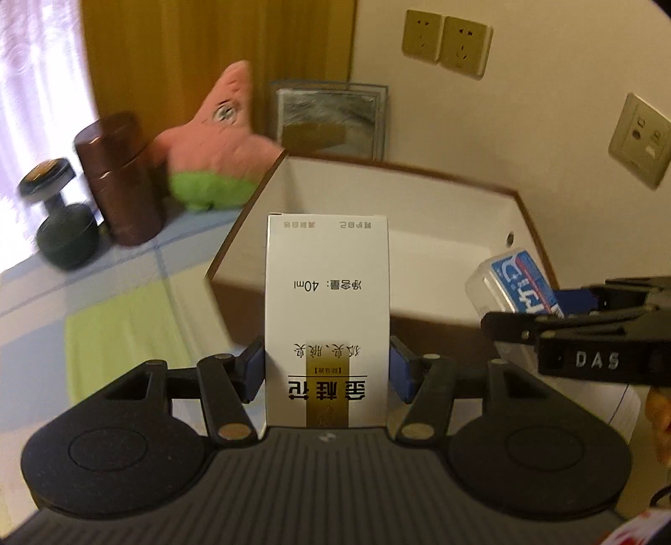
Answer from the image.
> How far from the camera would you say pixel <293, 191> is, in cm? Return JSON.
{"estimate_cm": 44.9}
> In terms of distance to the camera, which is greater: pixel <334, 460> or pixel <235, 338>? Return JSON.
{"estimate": "pixel <235, 338>"}
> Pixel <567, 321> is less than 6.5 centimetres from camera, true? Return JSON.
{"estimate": false}
